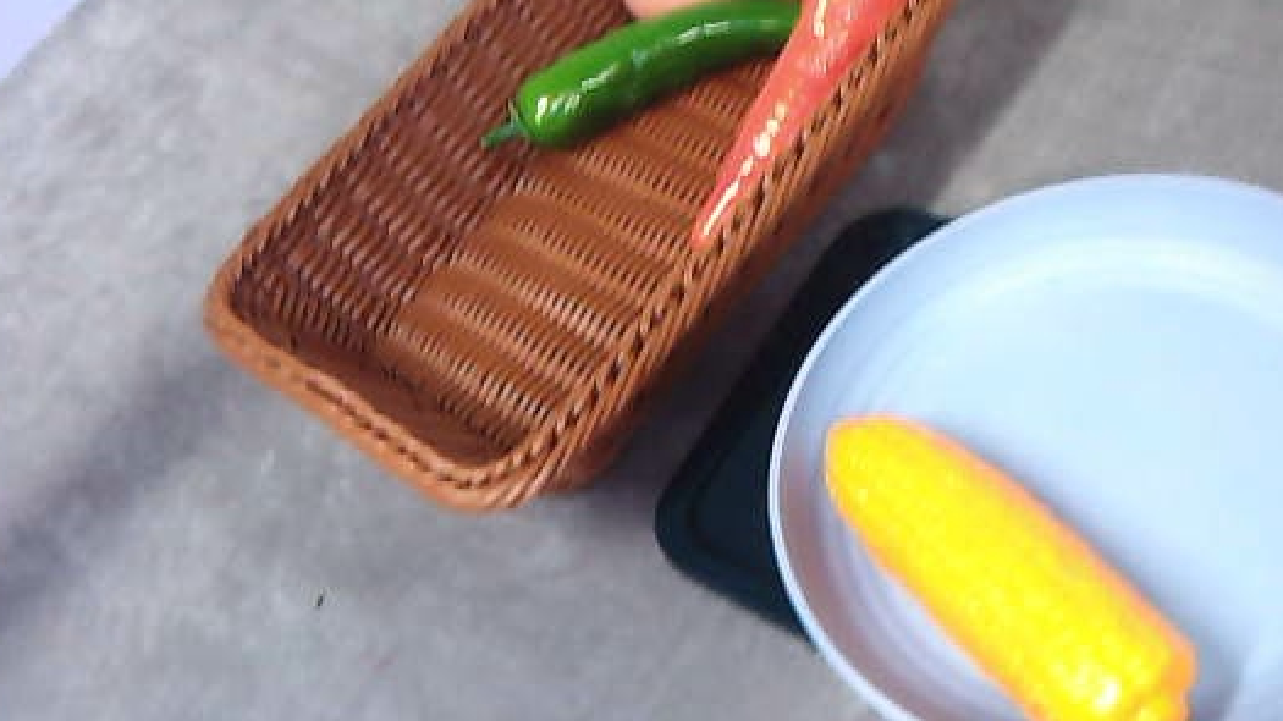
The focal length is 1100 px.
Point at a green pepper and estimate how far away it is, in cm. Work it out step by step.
Position in the image: (643, 62)
Edge pixels: (485, 137), (783, 0)
Size in pixels = √((783 - 485)² + (137 - 0)²) = 328 px
True size ≈ 13.9 cm
Depth = focal length · true size / size in pixels = 1100 · 13.9 / 328 = 46.6 cm
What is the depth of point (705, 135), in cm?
46.6
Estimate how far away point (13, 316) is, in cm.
56.2
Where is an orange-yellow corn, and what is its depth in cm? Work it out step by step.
Position in the image: (1056, 626)
Edge pixels: (952, 637), (1060, 524)
Size in pixels = √((1060 - 952)² + (637 - 524)²) = 156 px
True size ≈ 4.3 cm
Depth = focal length · true size / size in pixels = 1100 · 4.3 / 156 = 30.3 cm
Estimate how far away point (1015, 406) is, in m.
0.362
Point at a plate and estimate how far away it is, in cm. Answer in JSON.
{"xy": [1225, 382], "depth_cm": 34.4}
